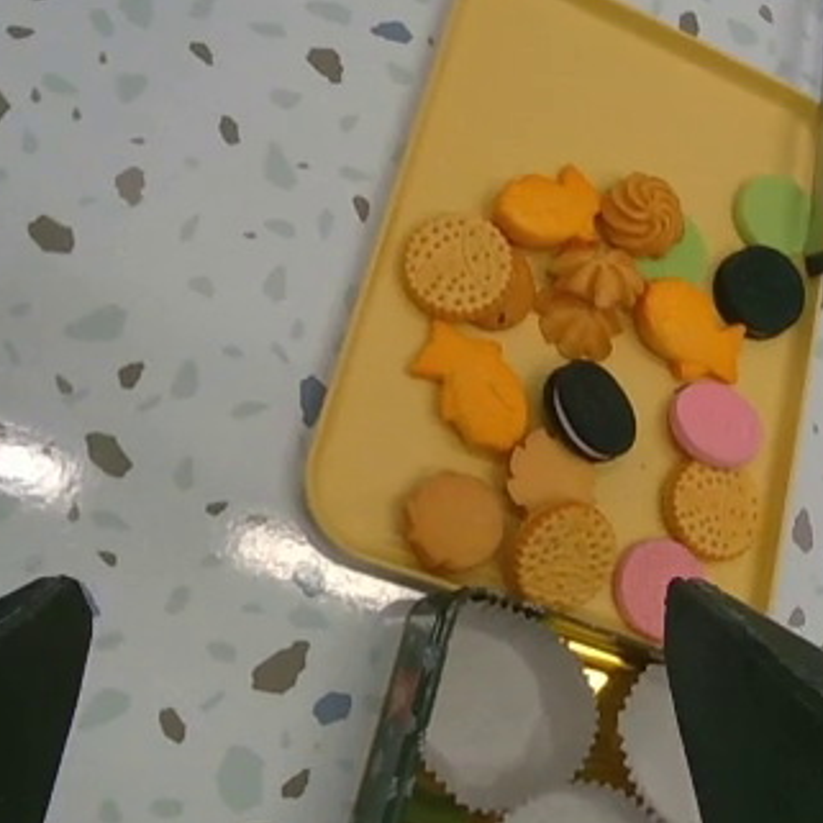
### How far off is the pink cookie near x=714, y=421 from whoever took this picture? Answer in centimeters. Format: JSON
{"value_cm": 45.8}

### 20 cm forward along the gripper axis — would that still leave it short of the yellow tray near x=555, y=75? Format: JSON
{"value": true}

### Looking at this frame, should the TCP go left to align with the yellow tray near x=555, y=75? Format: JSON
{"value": false}

